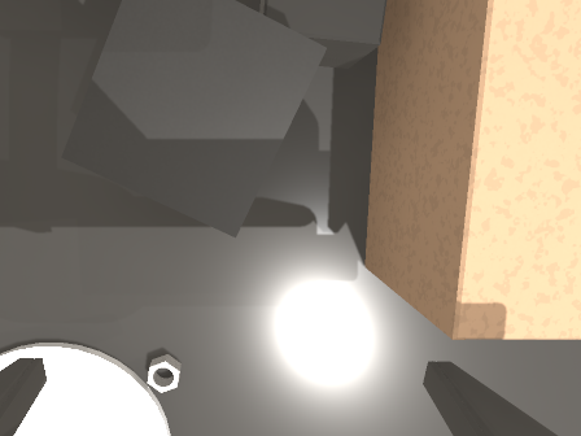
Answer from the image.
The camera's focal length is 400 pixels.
### How far forward along the gripper's pointing direction does the nut located at (164,382) sit relative to the gripper's fingertips, in meters? Round it.
0.05 metres

### Give the fingertip-relative position of the box located at (514,166), gripper frame. (in meters) Round it.
right: 0.06 metres, up: 0.06 metres, forward: 0.00 metres

### how should the end effector move to reach the coaster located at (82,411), relative to itself
(in meters) Round it.
left: 0.07 metres, down: 0.06 metres, forward: 0.05 metres

### to point at the nut located at (164,382) how must the gripper move in left right and up down
(in meters) Round it.
left: 0.03 metres, down: 0.05 metres

### Would you say the point at (269,406) is left or right of the gripper?
right

### from the fingertips, is the point at (401,144) under 0.2 metres away
yes

### Would the point at (269,406) remain out ahead of the end effector after it moves 0.02 metres forward?
yes

